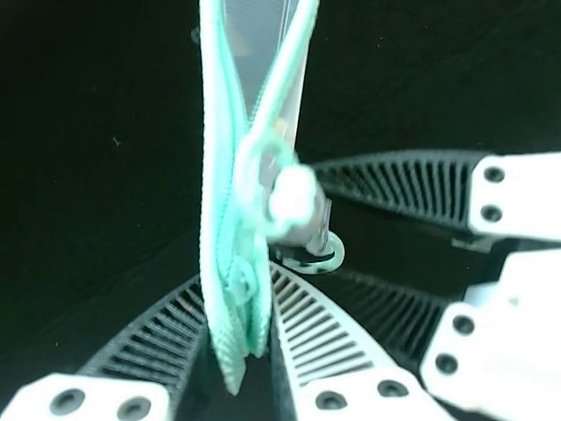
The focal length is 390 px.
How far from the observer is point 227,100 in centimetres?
10.5

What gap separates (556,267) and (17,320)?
1.220 feet

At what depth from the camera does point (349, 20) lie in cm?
31.0

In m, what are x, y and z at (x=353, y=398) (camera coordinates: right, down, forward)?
(0.013, 0.035, 0.072)

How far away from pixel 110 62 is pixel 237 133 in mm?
291

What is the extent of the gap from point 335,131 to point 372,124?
0.028 meters

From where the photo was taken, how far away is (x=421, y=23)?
11.86 inches

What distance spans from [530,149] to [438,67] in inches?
3.42

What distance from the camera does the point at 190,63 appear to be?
328 mm

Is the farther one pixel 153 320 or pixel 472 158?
pixel 472 158

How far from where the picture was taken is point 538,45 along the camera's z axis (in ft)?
0.936

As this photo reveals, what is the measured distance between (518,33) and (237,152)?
0.286 meters

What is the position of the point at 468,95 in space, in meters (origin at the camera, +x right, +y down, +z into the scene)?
(0.137, -0.081, 0.289)

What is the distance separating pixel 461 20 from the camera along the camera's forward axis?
0.296 metres

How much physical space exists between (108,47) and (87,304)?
21.7 cm

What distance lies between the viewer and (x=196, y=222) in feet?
1.021

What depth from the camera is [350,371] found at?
0.270 feet

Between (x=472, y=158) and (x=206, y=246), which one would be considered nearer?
(x=206, y=246)

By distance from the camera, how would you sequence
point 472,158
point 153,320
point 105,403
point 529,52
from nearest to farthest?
1. point 105,403
2. point 153,320
3. point 472,158
4. point 529,52

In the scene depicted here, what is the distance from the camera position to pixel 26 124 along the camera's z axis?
0.347 meters

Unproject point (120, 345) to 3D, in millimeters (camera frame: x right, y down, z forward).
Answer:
(-36, 31, 90)

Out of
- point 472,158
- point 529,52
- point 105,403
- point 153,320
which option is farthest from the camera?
point 529,52

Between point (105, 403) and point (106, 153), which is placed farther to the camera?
point (106, 153)
